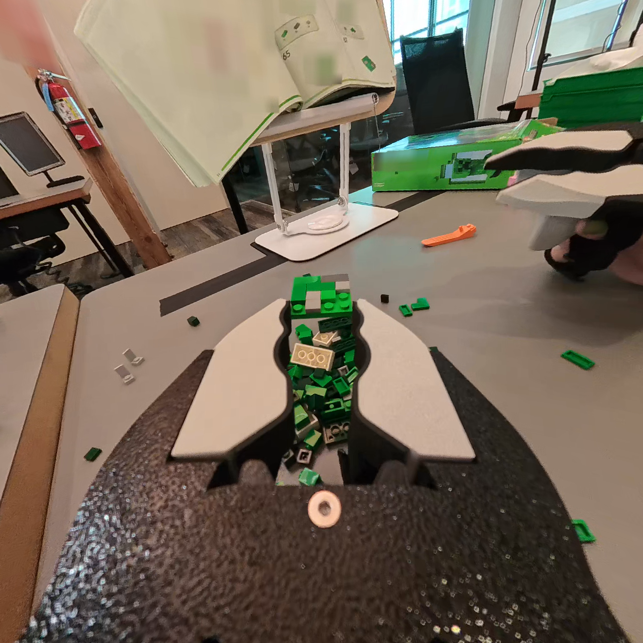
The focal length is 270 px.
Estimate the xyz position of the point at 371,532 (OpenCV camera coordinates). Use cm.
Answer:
(0.9, 3.6, 4.7)

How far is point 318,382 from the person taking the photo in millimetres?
198

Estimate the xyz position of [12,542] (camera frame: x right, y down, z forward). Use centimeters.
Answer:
(-16.4, 11.8, 14.4)

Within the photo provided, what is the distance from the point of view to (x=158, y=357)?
0.275 meters

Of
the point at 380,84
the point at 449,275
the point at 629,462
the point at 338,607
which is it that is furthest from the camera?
the point at 380,84

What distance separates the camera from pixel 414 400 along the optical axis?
0.249 ft

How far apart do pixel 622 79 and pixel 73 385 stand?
96.0 cm

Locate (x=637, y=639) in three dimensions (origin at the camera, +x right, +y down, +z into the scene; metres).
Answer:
(0.115, 0.116, 0.098)

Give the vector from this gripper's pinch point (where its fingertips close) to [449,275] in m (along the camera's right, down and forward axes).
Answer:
(0.144, -0.043, 0.159)

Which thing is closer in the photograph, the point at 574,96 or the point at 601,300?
the point at 601,300

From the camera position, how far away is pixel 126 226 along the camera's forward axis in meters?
1.988

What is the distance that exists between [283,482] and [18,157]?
2868 millimetres

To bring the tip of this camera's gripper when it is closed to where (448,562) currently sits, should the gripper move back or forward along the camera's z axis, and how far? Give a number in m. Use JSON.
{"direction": "back", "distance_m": 0.101}

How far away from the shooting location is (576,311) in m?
0.228

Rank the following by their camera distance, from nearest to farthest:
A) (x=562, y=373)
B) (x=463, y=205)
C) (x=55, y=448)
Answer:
(x=562, y=373), (x=55, y=448), (x=463, y=205)

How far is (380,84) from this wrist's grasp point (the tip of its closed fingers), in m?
0.419

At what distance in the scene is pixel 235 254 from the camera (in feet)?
1.516

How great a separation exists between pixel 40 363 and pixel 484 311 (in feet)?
1.350

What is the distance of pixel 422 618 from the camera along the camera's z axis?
1.50 inches

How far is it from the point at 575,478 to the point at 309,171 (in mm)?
3341

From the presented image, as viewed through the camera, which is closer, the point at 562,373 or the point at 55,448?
the point at 562,373

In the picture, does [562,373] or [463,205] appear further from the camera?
[463,205]

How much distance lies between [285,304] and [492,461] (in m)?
0.090

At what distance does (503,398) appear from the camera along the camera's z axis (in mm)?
179

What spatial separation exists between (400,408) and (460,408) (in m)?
0.017

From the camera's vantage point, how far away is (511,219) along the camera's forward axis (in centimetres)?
38.8

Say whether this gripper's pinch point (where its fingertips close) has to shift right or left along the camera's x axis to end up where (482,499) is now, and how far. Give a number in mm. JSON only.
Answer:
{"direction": "right", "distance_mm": 32}
